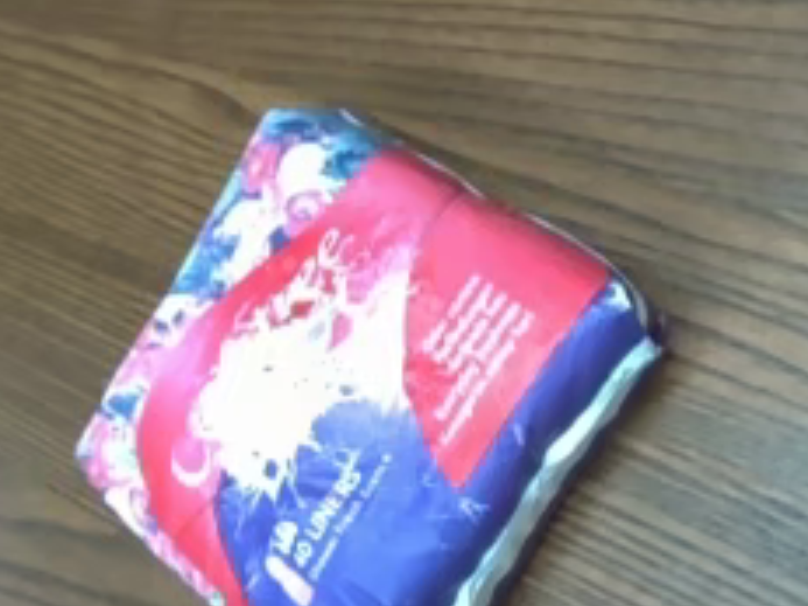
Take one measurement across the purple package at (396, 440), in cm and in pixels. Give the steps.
True span ~ 12.0 cm
Edge pixels: (174, 292), (532, 531)
Span in pixels = sqrt((532 - 174)**2 + (531 - 292)**2) = 430 px
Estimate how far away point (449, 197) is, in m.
0.293
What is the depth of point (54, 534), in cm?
41.1
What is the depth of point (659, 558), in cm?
30.2
